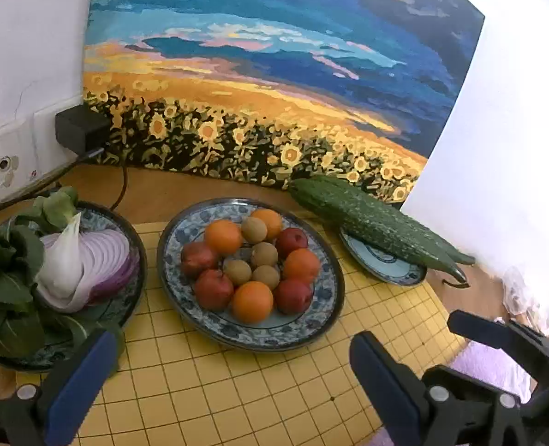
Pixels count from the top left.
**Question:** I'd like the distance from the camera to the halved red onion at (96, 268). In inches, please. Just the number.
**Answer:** 6.1

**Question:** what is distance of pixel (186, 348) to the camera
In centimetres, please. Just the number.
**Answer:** 19.0

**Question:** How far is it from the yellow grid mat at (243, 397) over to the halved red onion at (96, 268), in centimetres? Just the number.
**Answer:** 13.9

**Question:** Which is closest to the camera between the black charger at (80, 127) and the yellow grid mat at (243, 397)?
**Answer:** yellow grid mat

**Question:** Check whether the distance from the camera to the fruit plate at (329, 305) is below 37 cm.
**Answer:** yep

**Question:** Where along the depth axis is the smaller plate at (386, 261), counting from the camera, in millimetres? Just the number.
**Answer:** 347

